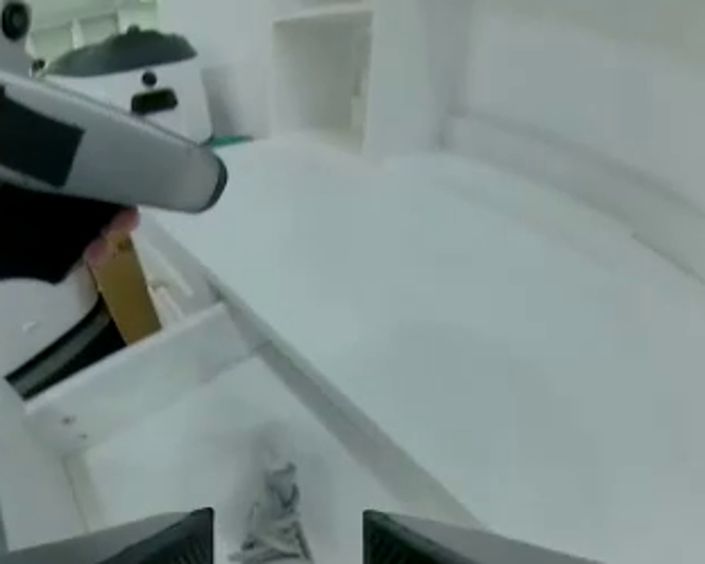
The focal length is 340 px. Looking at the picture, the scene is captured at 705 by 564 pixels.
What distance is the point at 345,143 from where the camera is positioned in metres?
0.700

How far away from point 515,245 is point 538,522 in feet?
1.039

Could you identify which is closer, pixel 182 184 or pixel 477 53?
pixel 182 184

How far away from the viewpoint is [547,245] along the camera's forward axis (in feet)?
1.370

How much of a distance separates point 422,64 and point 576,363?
1.788 feet

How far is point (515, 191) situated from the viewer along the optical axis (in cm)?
55.9

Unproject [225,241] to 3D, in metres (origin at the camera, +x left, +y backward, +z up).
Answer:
(0.135, -0.357, 0.047)

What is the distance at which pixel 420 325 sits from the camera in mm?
272

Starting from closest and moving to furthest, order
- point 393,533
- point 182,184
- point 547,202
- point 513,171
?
point 393,533, point 182,184, point 547,202, point 513,171

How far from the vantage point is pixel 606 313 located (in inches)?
12.55

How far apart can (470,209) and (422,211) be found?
0.076 meters

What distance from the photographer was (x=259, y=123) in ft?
3.825

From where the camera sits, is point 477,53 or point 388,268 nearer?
point 388,268

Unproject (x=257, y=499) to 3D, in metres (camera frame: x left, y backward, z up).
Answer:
(0.079, -0.248, -0.187)

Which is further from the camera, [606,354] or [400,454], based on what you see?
[606,354]

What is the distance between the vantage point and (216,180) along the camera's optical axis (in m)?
0.117

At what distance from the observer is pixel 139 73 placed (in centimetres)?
89.1

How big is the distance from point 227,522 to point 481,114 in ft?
2.493

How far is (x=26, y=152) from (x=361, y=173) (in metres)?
0.509

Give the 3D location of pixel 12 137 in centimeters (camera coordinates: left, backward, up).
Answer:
(9.6, -7.1, 4.9)

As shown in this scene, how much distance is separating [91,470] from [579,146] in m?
0.822

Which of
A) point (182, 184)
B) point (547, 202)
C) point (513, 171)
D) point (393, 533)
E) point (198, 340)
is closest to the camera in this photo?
point (393, 533)

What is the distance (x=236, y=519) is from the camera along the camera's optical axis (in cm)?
23.1
